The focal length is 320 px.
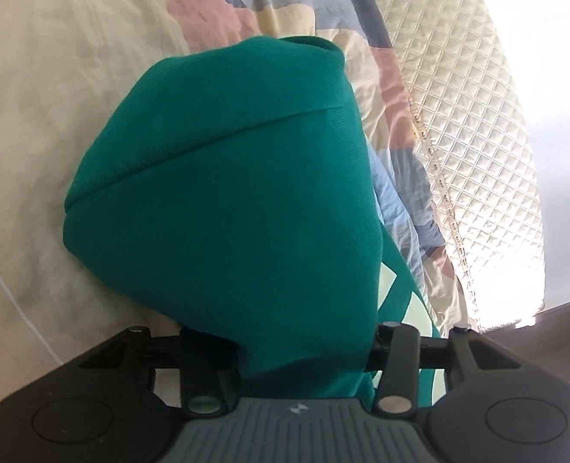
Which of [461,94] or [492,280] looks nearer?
[461,94]

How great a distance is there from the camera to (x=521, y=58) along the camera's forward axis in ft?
2.444

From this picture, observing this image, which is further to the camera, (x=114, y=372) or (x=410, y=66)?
(x=410, y=66)

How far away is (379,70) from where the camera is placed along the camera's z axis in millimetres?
586

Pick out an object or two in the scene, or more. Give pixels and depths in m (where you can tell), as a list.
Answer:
- folded green sweatshirt [237,205]
- quilted cream headboard [465,105]: 0.809 m
- patchwork duvet [25,92]

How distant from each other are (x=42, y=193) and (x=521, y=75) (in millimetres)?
1212

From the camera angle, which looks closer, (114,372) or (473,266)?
(114,372)

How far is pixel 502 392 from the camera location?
0.054 m

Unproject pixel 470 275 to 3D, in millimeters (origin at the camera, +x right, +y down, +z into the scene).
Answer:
(694, 163, 1076)

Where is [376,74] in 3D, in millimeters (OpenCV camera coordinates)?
(179, -314, 580)

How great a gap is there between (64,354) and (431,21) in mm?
1023

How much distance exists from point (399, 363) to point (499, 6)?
1164mm

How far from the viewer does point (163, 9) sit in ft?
0.670

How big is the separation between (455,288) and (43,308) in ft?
2.673

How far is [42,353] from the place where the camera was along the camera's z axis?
0.087 metres

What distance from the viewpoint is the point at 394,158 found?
56.8 centimetres

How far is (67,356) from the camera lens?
0.096 meters

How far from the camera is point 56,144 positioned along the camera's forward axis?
0.372 feet
